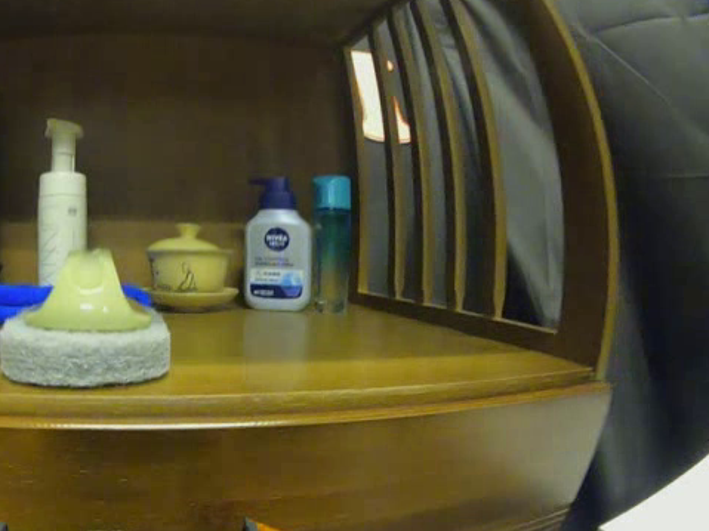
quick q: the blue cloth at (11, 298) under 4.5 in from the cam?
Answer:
nope
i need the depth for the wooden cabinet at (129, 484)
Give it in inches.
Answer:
5.4 in
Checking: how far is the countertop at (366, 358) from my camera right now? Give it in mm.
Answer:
250 mm
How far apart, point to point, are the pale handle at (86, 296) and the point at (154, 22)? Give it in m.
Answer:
0.453 m
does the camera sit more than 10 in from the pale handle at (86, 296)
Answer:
nope
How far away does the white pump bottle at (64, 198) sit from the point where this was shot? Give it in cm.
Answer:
34.3 cm
